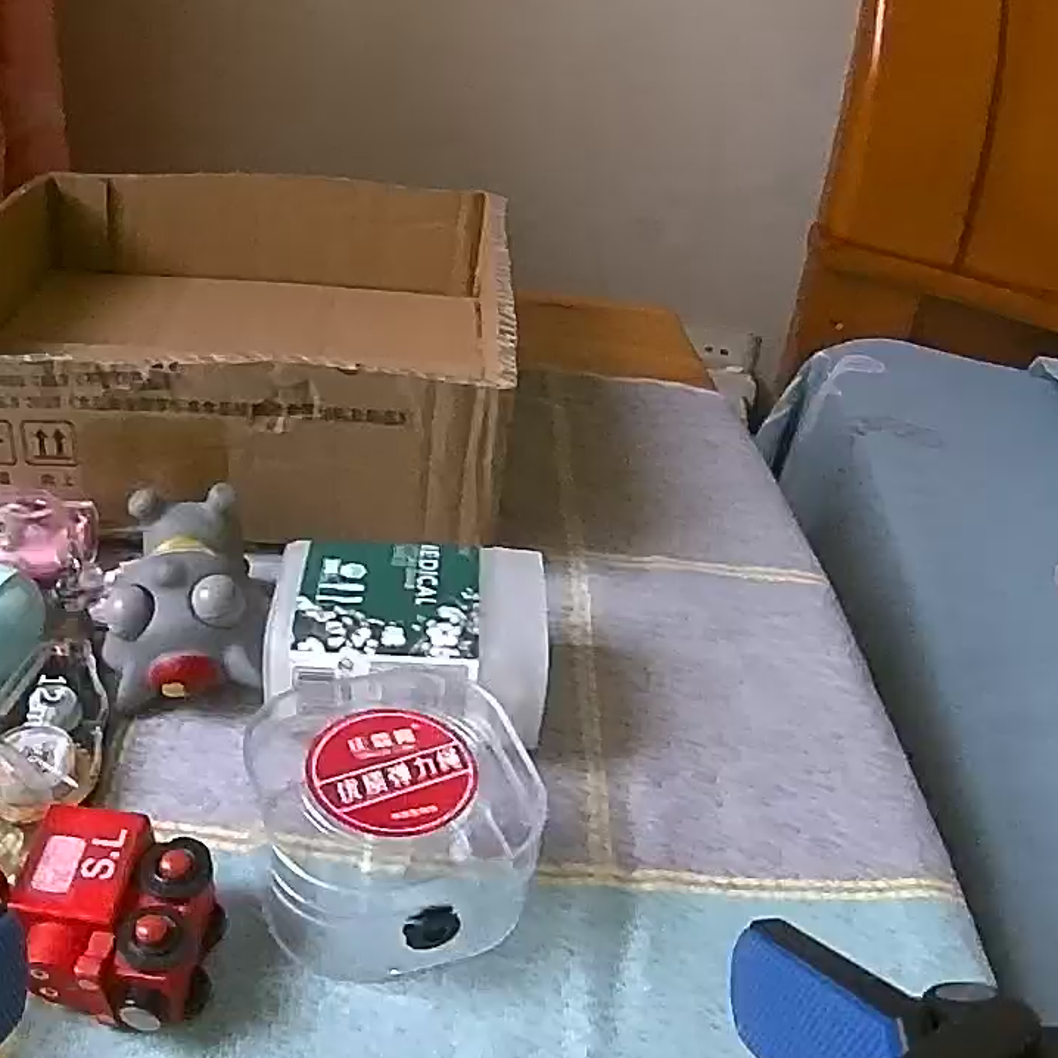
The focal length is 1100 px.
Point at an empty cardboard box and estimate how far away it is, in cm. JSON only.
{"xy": [186, 392], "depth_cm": 36.7}
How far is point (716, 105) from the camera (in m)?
0.926
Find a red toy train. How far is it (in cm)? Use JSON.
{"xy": [120, 923], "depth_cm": 25.8}
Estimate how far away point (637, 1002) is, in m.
0.277
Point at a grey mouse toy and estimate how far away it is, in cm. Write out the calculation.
Location: (186, 613)
Edges: (92, 611), (269, 585)
Size in the image = sqrt((269 - 92)^2 + (611 - 585)^2) = 179 px
Actual size ≈ 5.7 cm
Distance from the camera = focal length * actual size / size in the image = 1100 * 5.7 / 179 = 35.0 cm
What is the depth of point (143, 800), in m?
0.322
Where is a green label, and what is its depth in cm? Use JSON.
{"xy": [414, 613], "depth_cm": 32.6}
